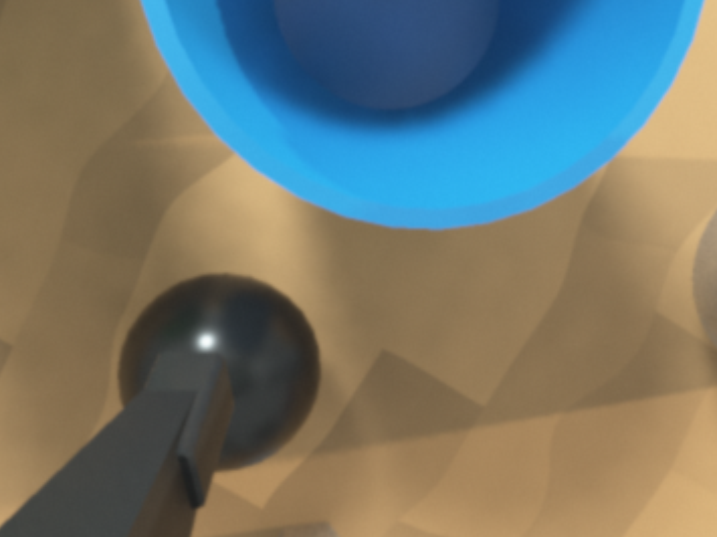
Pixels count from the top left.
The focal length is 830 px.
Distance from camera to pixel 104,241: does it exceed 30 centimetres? Nope
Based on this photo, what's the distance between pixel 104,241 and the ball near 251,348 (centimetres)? 5.5
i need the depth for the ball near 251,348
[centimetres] 16.7
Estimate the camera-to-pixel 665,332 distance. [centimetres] 21.2
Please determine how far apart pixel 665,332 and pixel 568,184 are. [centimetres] 10.6
